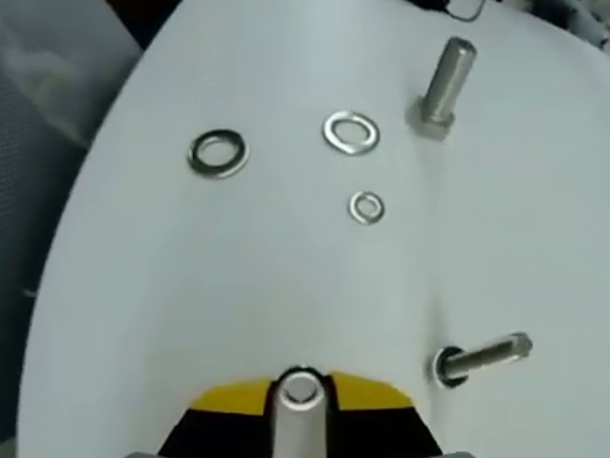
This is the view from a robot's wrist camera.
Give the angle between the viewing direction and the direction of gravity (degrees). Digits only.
29
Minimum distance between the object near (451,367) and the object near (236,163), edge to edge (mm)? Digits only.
139
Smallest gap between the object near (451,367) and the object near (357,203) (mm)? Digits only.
74
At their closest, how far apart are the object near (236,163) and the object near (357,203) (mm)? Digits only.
62
